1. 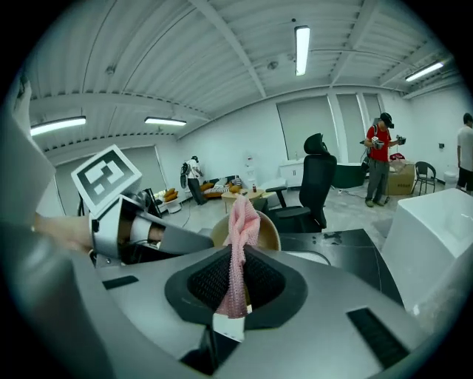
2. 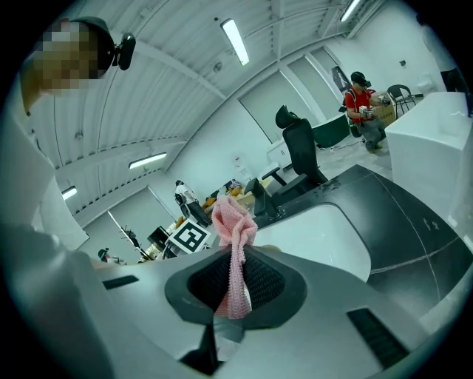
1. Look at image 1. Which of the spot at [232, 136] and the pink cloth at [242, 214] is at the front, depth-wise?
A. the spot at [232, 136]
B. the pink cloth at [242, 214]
B.
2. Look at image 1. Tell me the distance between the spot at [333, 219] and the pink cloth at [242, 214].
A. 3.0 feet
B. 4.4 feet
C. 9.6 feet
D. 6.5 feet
D.
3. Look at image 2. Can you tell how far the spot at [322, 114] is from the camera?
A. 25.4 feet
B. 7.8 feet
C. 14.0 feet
B.
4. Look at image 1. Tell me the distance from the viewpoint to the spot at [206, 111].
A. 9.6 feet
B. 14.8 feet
A.
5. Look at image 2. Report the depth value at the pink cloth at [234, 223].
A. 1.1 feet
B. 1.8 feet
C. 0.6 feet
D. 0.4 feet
D.
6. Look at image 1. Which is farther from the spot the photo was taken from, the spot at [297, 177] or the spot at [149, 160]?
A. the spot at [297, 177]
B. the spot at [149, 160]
B.
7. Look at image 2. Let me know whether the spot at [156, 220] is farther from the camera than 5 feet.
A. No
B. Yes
B.
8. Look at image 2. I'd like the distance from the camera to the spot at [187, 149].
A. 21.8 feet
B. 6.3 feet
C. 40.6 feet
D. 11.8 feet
D.
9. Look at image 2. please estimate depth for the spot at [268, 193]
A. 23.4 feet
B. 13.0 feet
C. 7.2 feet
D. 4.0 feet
C.
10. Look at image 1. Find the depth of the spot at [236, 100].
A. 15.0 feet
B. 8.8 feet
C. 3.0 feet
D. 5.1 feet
B.
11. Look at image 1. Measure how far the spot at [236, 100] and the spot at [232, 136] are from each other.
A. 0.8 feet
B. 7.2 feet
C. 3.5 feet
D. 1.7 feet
C.
